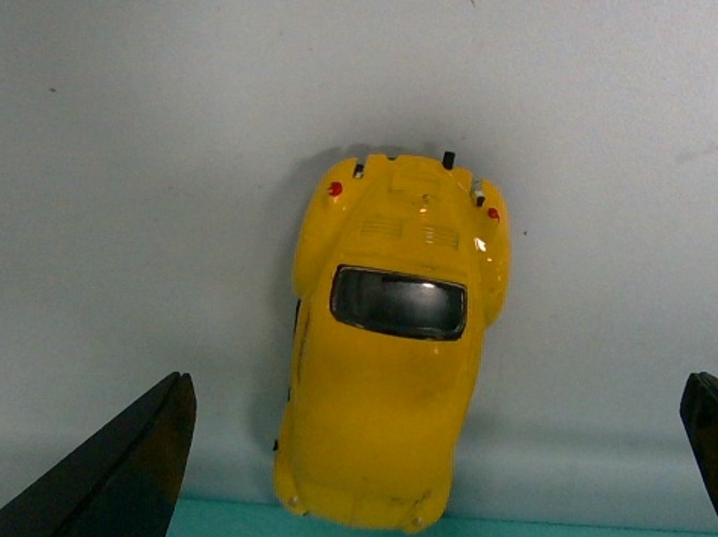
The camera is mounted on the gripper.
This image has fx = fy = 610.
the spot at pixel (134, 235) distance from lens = 16.0 cm
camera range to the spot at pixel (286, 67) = 13.6 cm
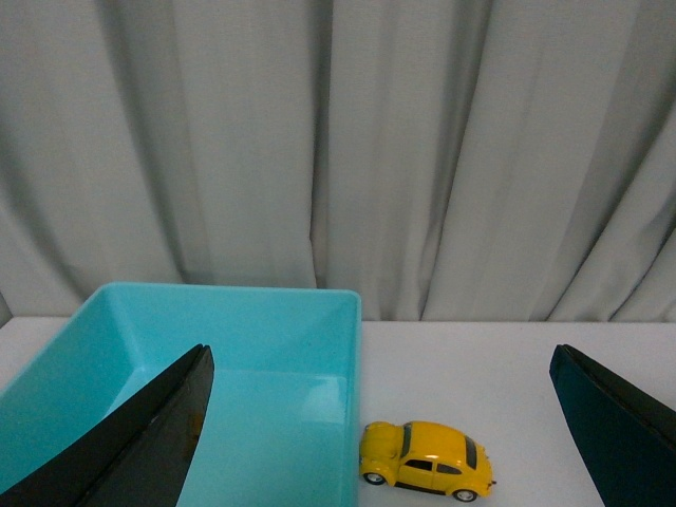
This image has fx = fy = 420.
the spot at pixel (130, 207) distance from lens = 40.7 cm
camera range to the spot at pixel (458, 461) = 30.4 cm
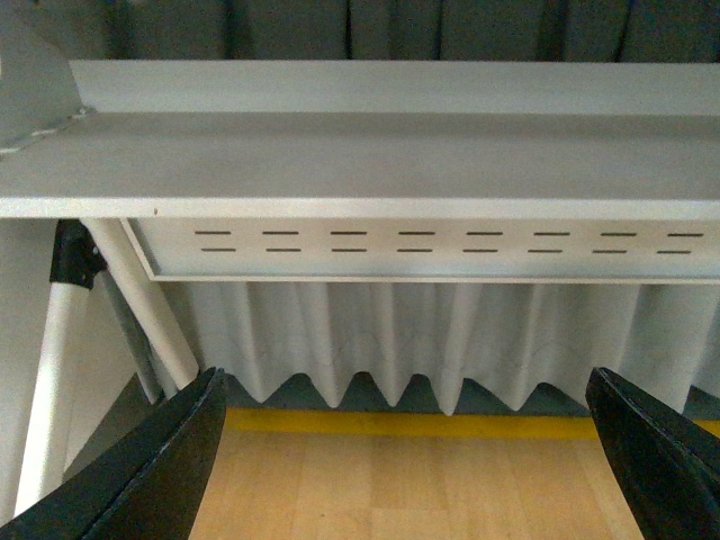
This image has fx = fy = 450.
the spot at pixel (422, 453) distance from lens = 74.5 cm
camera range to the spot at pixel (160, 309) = 59.5 cm
